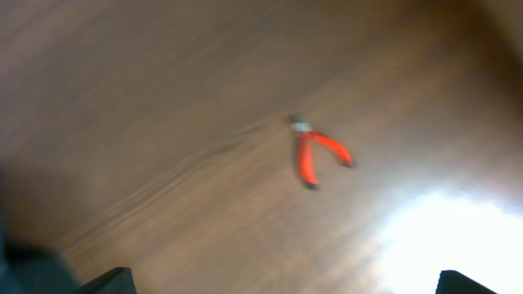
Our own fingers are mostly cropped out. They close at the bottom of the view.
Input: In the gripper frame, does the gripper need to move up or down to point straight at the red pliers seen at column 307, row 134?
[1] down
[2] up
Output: 1
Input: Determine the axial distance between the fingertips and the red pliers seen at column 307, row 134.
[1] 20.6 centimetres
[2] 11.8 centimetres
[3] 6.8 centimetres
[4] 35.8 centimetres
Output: 4
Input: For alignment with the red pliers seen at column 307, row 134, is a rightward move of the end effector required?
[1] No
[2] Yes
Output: 2
